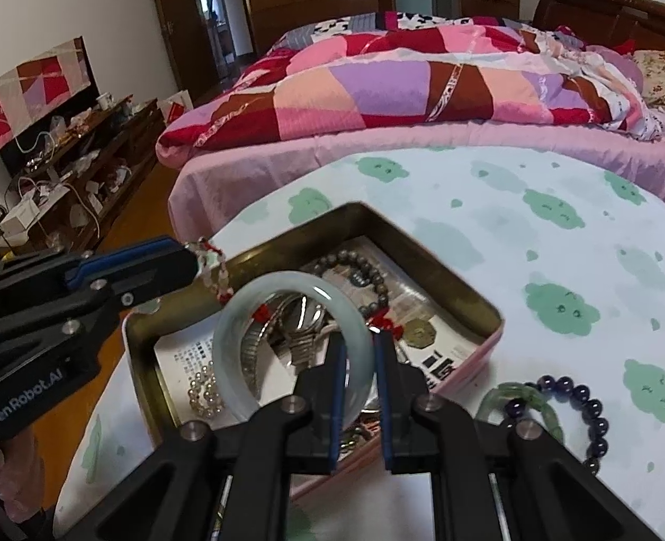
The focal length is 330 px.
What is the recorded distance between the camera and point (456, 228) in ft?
0.89

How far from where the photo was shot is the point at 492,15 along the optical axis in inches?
82.32

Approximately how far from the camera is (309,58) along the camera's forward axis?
86.4 centimetres

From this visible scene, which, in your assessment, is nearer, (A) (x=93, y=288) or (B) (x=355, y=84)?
(A) (x=93, y=288)

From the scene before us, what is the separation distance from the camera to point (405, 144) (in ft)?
2.31

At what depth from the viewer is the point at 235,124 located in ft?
2.43

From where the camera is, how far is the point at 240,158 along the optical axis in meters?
0.74

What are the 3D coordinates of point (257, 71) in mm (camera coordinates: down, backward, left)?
(-779, -1089, 313)

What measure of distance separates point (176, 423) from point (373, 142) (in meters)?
0.69

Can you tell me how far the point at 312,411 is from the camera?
0.256 feet

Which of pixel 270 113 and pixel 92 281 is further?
pixel 270 113

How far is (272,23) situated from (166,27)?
1.08 metres

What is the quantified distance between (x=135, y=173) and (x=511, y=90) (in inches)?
77.33

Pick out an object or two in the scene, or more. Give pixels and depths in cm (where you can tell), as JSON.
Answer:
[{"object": "pale jade bangle", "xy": [293, 342]}, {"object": "tin box", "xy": [424, 266], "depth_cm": 21.1}]

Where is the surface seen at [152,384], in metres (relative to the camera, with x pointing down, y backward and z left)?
(0.074, -0.178, 0.118)

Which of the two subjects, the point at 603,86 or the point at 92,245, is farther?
the point at 92,245

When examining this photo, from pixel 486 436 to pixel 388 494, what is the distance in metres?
0.11

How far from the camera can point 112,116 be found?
58.71 inches
